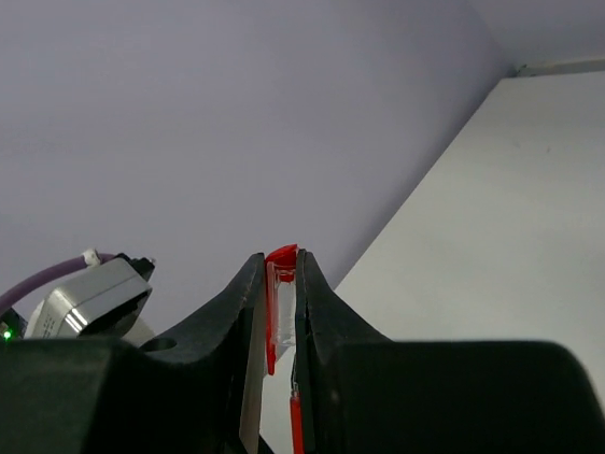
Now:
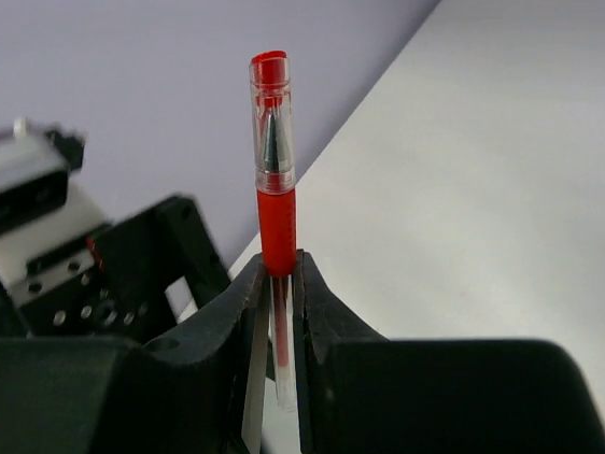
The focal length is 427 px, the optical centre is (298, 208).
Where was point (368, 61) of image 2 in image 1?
[413, 158]
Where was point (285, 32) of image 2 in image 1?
[328, 133]
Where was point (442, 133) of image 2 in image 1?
[498, 238]
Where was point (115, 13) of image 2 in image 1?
[165, 121]
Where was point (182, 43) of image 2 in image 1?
[227, 147]
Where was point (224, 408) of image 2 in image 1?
on the gripper
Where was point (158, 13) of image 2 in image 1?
[206, 120]
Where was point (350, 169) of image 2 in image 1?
[397, 271]
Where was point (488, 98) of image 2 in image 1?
[546, 201]
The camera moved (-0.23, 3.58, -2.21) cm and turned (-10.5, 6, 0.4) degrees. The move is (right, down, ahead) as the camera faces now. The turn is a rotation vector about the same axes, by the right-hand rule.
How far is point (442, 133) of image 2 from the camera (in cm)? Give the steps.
Match in image 1: (498, 238)
Lens distortion: small
Corrected for the turn = (498, 238) rotated by (10.5, -6, -0.4) degrees = (446, 159)
Shift in y = 159 - 133 = 26 px
Pixels from centre = 159 - 208 = -49 px
Depth = (focal length × move down - pixels from centre × move ahead) / shift = (427 × 3.58 - (-49) × (-2.21)) / 26 = (1528.66 - 108.29) / 26 = 1420.37 / 26 = 54.6 cm
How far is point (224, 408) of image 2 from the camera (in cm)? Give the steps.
Match in image 1: it moves with the camera, so can't triangulate
Depth ≈ 6.1 cm
